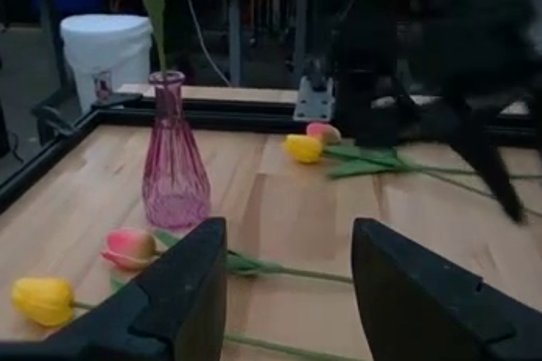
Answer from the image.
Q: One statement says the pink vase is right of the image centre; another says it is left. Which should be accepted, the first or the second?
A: The second.
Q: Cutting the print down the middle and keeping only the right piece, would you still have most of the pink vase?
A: No.
